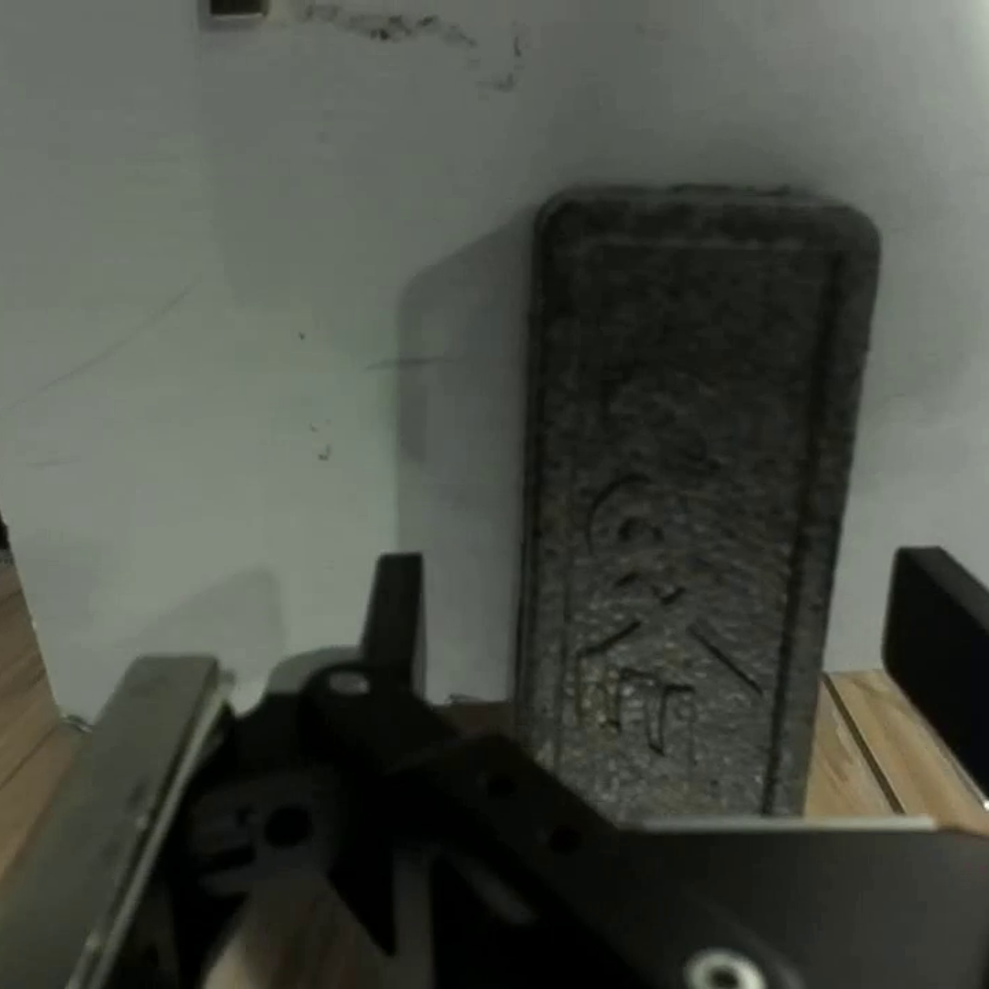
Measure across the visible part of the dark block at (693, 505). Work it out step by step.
Real span ≈ 5.5 cm
Edges: (524, 491), (843, 518)
Apparent span = √((843 - 524)² + (518 - 491)²) = 320 px
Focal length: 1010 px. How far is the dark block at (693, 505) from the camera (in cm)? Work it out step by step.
Distance from the camera = focal length × real span / apparent span = 1010 × 5.5 / 320 = 17.4 cm
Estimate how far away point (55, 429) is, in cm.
19.7
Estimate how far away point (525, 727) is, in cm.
19.0
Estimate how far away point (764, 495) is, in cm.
17.2
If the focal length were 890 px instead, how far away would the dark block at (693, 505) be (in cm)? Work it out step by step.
Distance from the camera = focal length × real span / apparent span = 890 × 5.5 / 320 = 15.3 cm
